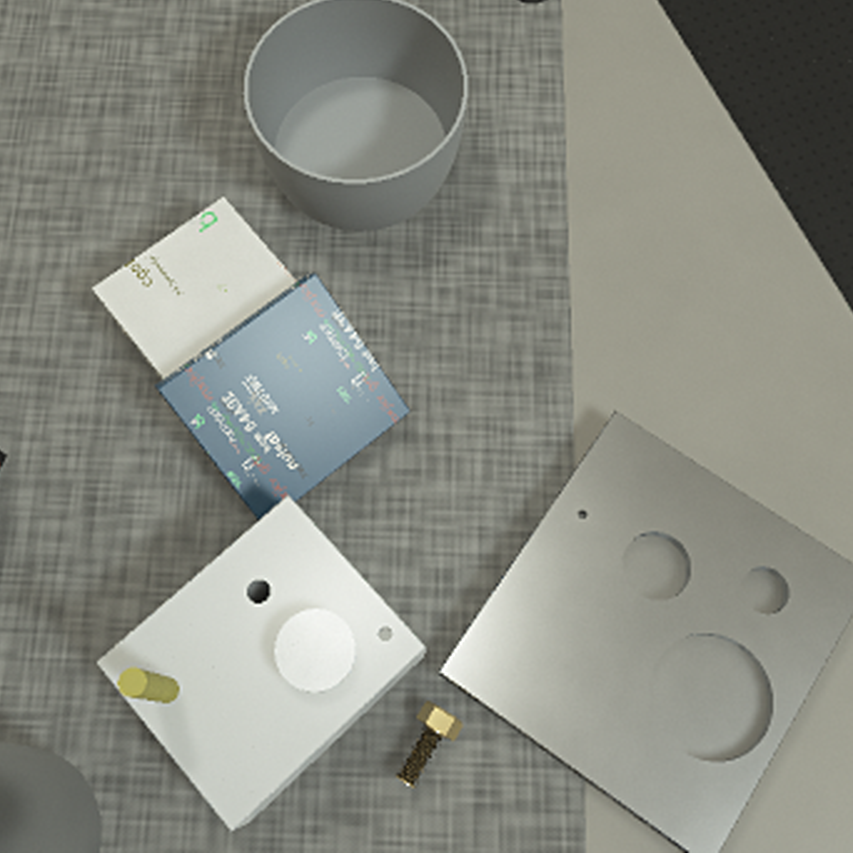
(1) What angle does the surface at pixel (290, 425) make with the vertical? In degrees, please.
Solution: 59
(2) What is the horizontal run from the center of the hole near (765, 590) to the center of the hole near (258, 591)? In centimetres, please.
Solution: 20.8
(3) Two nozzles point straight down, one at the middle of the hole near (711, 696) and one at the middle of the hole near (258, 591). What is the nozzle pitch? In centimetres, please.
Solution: 18.5
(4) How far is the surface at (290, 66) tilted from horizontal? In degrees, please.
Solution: 84
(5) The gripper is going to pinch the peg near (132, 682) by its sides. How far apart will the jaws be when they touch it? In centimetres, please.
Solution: 1.0
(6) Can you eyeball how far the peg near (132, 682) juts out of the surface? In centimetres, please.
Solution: 5.1
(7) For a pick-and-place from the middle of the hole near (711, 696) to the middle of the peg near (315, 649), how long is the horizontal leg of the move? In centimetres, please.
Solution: 15.8
